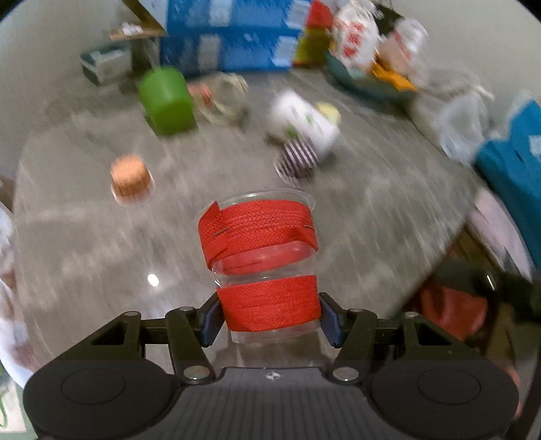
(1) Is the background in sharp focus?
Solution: No, the background looks soft and blurry.
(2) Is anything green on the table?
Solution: Yes, there is a green object on the table.
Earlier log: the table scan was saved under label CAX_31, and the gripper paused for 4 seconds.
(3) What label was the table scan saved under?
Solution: CAX_31
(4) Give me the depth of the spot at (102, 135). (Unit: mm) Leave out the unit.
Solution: 276
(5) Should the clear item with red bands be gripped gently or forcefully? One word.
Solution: Gently
